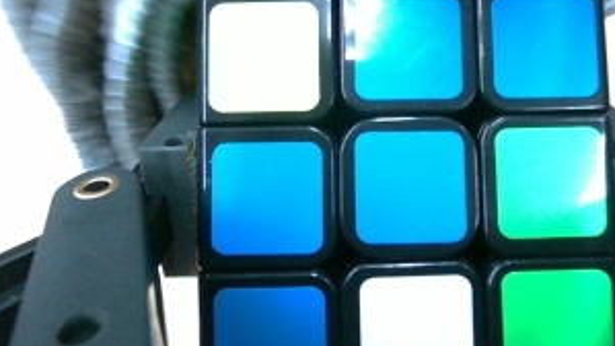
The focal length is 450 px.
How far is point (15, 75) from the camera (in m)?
0.24
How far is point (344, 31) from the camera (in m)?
0.07
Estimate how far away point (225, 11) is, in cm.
7.3
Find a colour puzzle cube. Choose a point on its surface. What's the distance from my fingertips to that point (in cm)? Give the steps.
Where the fingertips would meet: pixel (391, 117), depth ≈ 11.2 cm
Colour puzzle cube: pixel (408, 233), depth ≈ 7.2 cm
Ahead = object depth - fingertip depth = 7.2 - 11.2 = -4.0 cm
Right of the fingertips ≈ -0.1 cm
Down from the fingertips ≈ 1.8 cm
Straight-line distance = sqrt(ahead^2 + right^2 + down^2) = sqrt((-4.0)^2 + (-0.1)^2 + 1.8^2) = 4.4 cm
